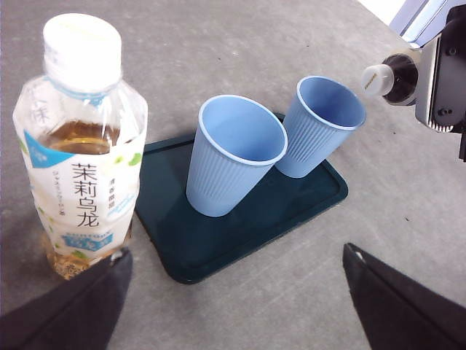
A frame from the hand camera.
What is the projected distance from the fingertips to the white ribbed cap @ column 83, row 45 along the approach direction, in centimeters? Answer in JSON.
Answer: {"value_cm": 3.9}
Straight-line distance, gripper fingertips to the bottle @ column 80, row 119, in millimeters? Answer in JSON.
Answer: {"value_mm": 95}
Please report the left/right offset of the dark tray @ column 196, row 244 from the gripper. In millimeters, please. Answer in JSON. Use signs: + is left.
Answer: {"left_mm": 42}
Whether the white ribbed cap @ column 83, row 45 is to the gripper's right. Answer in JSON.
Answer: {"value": false}
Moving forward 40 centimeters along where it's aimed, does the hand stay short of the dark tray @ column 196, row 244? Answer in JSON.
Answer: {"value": false}
